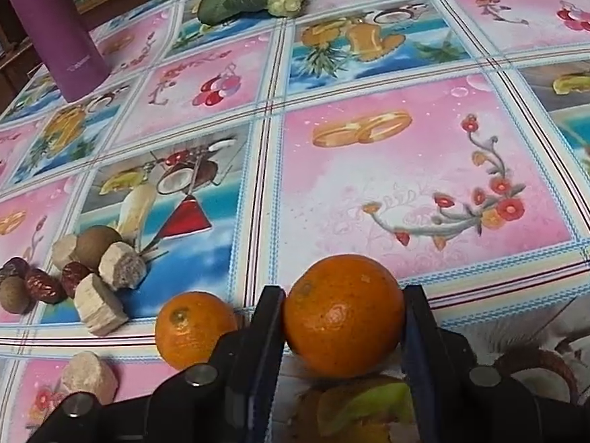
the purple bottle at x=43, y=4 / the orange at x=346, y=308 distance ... 0.434 m.
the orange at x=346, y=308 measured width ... 0.033 m.
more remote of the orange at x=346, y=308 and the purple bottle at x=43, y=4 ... The purple bottle.
